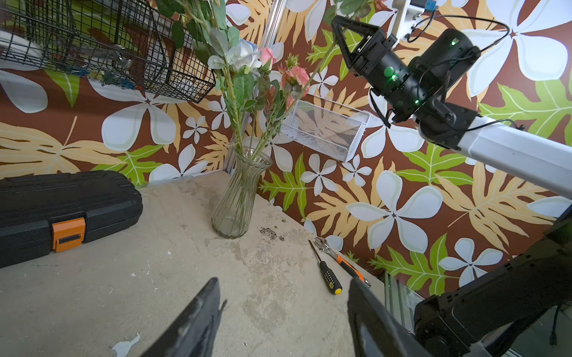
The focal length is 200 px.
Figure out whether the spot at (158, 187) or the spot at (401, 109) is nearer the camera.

The spot at (401, 109).

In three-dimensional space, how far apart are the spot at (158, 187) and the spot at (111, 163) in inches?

4.8 inches.

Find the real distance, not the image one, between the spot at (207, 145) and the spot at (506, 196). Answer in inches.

36.3 inches.

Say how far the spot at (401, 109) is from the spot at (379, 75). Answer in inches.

2.7 inches.

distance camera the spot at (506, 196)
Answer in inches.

20.6 inches.

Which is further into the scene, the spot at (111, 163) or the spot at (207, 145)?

The spot at (207, 145).

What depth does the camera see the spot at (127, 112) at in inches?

18.8 inches.

